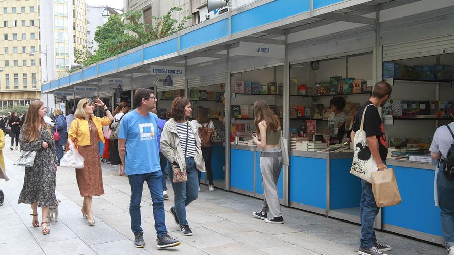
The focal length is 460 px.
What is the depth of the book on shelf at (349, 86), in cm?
912.5
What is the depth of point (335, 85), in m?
9.461
